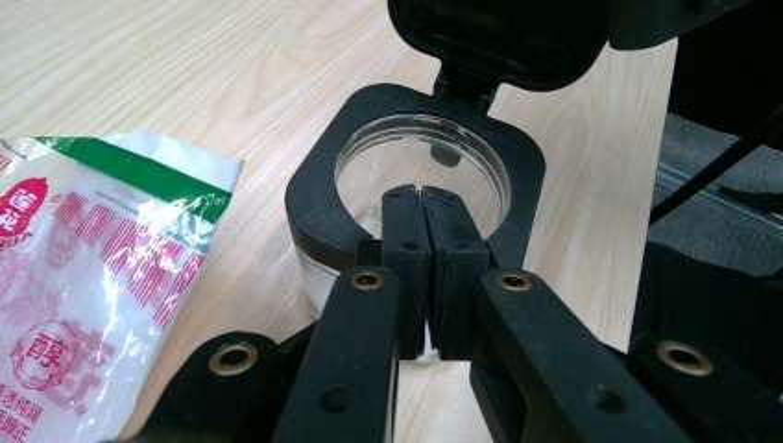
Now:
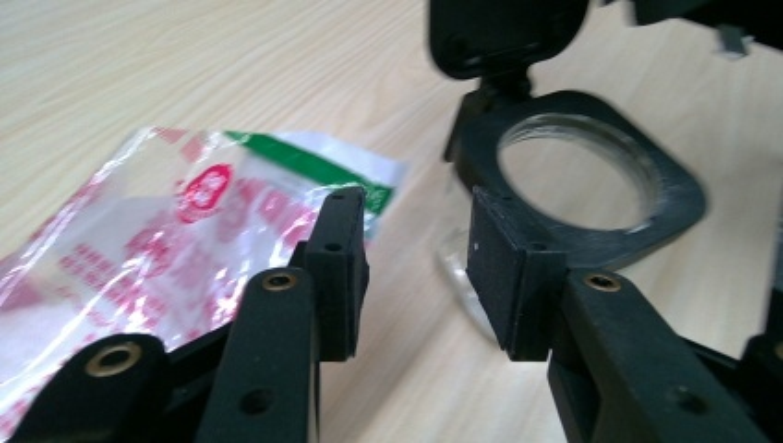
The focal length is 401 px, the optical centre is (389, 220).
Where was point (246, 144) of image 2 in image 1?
[64, 152]
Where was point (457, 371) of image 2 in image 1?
hidden
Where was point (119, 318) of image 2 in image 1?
out of view
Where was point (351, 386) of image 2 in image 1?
hidden
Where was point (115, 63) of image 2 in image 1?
out of view
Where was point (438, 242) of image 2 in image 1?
hidden
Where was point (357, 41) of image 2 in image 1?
[235, 19]
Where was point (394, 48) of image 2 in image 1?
[277, 26]
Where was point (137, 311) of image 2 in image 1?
out of view
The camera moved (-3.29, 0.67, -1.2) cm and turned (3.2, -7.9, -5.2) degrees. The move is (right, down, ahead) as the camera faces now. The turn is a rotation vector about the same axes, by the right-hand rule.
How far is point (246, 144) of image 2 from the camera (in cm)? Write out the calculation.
Same point in image 1: (64, 152)
Lens distortion: small
Corrected for the turn = (64, 152) rotated by (-3.2, 7.9, 5.2) degrees = (155, 156)
Parallax in x = 155 − 246 = -91 px
Pixels from centre = 155 − 389 = -234 px
Depth = (focal length × move right − pixels from centre × move ahead) / parallax = (401 × (-3.29) − (-234) × (-1.2)) / (-91) = (-1319.29 − 280.8) / (-91) = -1600.09 / (-91) = 17.6 cm
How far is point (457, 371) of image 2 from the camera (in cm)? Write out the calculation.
Same point in image 1: hidden, so can't triangulate
Depth by eye ≈ 17.9 cm
